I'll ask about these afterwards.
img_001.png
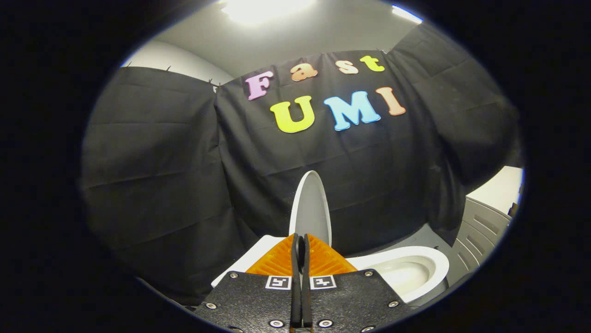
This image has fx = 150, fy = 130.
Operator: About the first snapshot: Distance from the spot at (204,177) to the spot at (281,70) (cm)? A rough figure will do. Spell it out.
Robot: One hundred twenty centimetres.
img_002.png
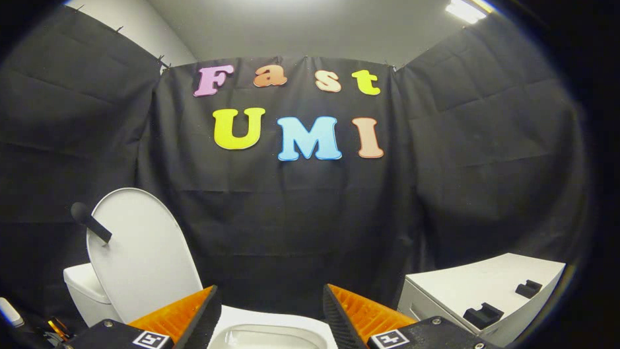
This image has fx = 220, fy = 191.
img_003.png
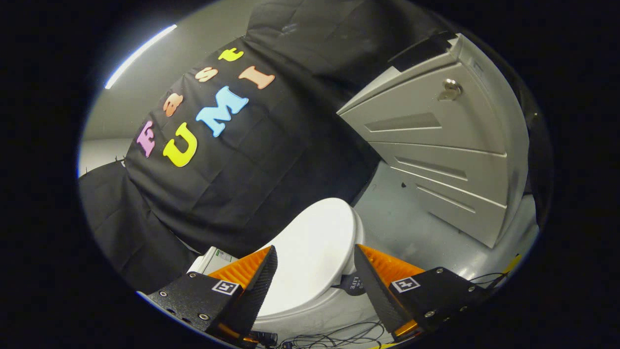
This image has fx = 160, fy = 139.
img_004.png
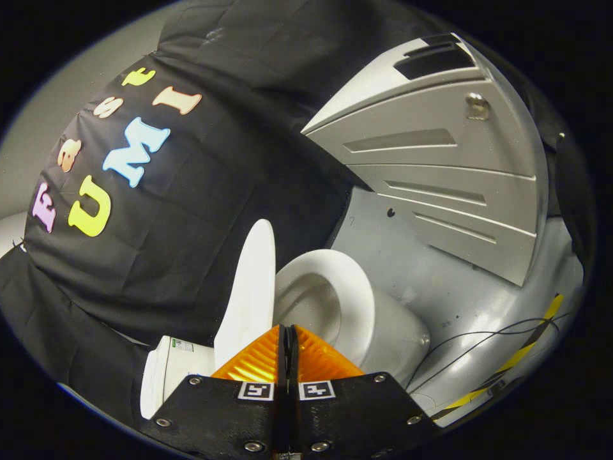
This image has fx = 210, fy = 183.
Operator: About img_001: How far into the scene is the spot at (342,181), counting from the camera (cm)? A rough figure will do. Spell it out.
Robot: One hundred three centimetres.
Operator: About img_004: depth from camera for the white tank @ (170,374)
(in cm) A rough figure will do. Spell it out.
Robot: Thirty-one centimetres.
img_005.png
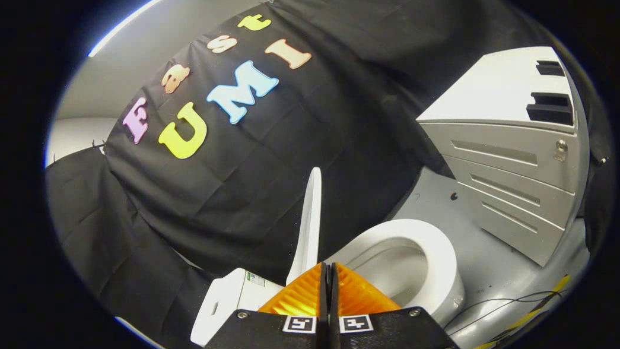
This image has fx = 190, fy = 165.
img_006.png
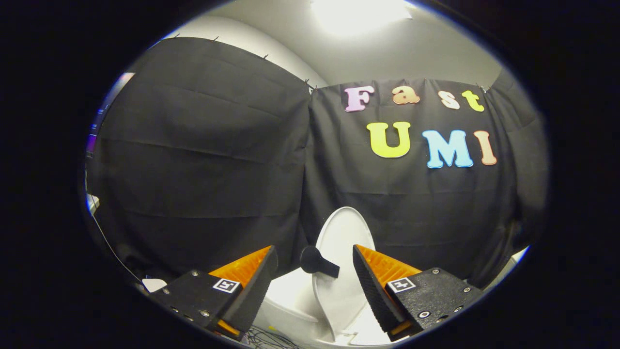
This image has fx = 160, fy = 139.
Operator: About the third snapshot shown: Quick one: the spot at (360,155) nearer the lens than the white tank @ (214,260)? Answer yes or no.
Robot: No.
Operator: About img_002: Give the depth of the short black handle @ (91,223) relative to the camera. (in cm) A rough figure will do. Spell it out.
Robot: Twenty-three centimetres.
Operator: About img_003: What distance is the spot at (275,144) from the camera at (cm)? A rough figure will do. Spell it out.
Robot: One hundred nine centimetres.
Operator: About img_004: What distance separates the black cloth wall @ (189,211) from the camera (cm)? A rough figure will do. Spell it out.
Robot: Ninety-four centimetres.
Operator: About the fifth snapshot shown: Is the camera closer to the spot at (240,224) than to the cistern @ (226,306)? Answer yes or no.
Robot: No.
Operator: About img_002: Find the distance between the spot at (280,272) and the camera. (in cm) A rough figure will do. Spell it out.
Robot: One hundred twelve centimetres.
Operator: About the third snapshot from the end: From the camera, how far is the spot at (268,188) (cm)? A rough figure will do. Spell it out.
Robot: One hundred eleven centimetres.
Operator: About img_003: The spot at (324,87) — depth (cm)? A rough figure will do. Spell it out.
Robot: One hundred five centimetres.
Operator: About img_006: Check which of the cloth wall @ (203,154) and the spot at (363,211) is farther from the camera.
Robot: The spot at (363,211).
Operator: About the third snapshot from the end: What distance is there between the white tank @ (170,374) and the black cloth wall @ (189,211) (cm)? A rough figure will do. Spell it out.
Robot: Eighty-six centimetres.
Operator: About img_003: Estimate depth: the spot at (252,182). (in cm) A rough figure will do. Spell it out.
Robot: One hundred seven centimetres.
